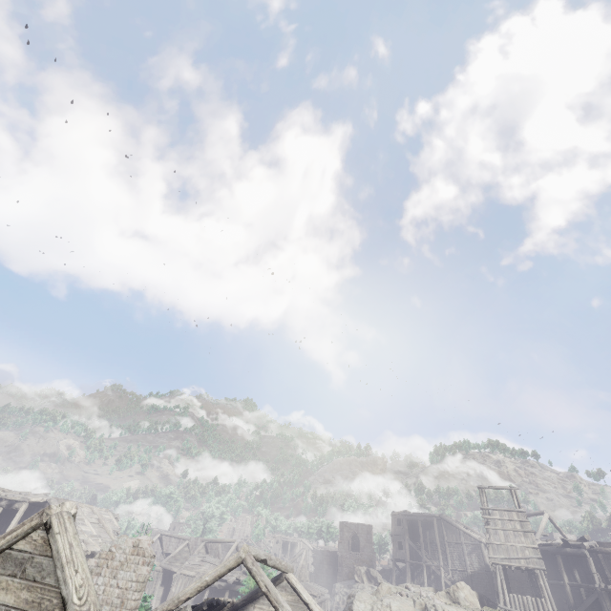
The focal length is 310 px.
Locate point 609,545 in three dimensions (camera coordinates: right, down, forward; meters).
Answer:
(26.48, 20.91, 26.61)

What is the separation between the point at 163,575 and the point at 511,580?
38.7 m

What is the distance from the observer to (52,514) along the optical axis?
631 centimetres

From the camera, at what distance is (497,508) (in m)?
26.7

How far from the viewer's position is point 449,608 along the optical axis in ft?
64.7

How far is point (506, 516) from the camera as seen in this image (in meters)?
26.2

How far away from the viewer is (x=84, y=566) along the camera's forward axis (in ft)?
18.1

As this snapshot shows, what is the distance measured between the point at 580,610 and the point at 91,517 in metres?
43.1

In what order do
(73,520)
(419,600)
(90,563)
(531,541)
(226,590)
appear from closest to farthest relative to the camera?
(73,520) < (90,563) < (419,600) < (531,541) < (226,590)

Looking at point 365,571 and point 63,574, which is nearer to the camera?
point 63,574

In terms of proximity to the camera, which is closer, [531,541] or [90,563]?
[90,563]

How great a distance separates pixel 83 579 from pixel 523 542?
106 feet

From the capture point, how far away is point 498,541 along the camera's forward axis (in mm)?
25406

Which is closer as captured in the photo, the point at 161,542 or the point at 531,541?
the point at 531,541

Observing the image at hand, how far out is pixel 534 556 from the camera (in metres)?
23.9

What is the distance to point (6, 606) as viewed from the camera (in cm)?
531

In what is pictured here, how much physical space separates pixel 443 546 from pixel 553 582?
18.4 meters

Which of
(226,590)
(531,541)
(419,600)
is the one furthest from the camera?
(226,590)

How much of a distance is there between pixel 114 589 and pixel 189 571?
94.7ft

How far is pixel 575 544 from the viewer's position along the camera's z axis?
27.3 m

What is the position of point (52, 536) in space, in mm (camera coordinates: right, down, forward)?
(-4842, 4404, 5836)

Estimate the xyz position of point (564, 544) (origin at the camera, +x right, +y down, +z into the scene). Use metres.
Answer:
(23.42, 21.61, 27.61)

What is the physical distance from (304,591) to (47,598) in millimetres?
13999
